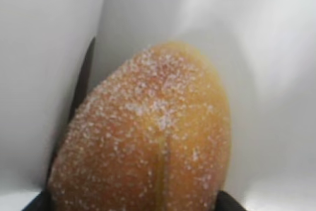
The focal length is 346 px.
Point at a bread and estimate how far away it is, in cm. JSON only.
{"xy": [140, 186], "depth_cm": 10.1}
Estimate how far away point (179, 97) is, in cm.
10.7
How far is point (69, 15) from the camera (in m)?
0.126
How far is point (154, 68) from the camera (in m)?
0.111
